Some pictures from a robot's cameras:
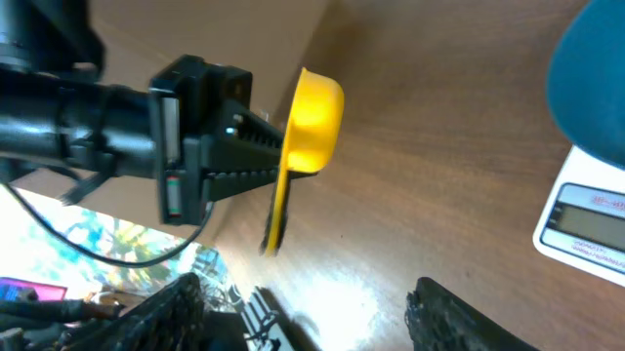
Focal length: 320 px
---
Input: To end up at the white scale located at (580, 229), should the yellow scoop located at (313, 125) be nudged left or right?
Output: right
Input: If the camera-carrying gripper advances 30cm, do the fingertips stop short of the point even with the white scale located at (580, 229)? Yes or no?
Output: no
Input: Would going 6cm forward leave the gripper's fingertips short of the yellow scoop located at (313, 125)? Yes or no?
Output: yes
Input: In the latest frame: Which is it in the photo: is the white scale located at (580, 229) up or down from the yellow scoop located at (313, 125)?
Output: down
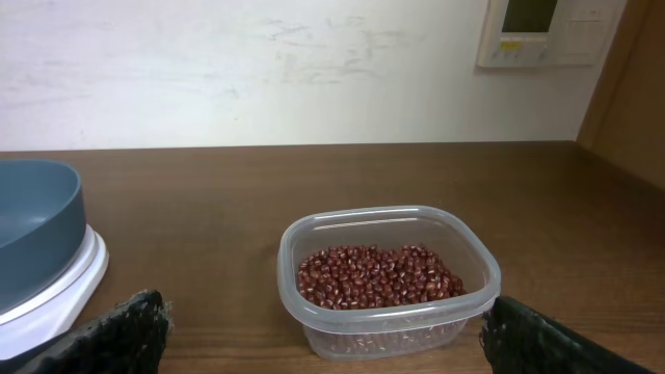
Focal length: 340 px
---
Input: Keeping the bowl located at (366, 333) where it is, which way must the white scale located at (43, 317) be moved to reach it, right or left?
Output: right
